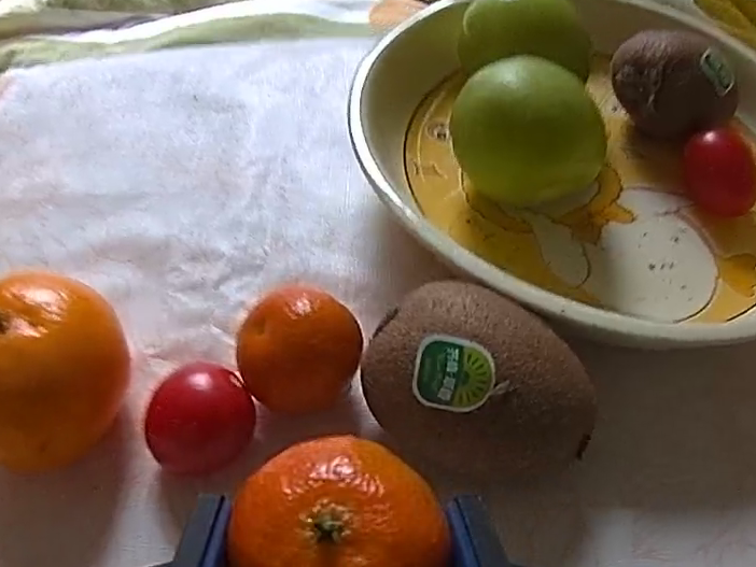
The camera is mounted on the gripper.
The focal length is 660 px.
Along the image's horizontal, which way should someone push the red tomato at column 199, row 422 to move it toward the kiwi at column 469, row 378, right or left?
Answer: right
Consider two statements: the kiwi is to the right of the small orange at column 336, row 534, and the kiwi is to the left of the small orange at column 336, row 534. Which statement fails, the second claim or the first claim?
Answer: the second claim
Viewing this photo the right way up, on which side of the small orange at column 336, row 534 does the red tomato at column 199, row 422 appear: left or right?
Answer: left
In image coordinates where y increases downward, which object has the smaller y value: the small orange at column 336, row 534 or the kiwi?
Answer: the kiwi
